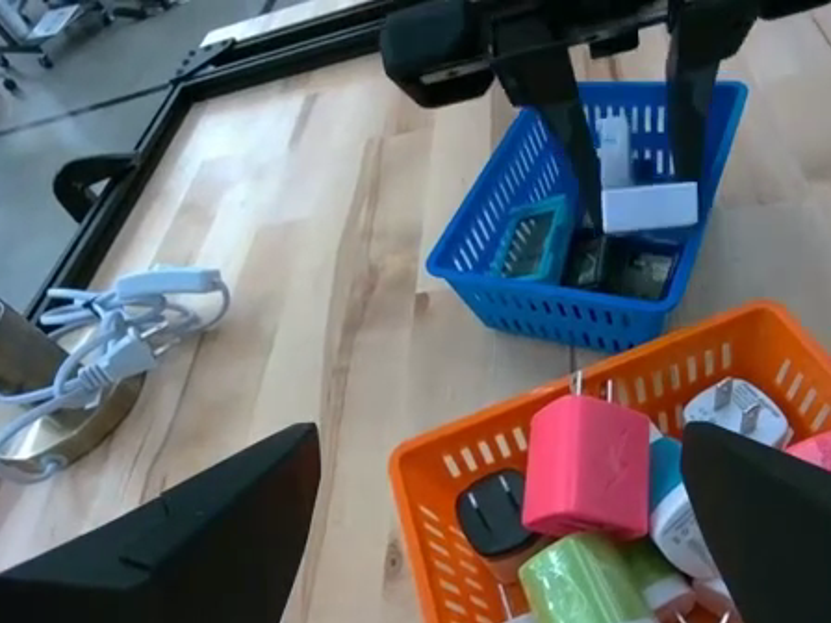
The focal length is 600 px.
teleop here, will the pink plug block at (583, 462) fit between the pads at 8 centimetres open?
yes
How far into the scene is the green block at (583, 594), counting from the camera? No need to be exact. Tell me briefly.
Somewhere near 17 centimetres.
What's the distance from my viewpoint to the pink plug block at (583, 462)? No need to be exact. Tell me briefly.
That's 18 centimetres.
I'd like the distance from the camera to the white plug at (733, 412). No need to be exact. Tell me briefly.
It's roughly 21 centimetres from the lens.
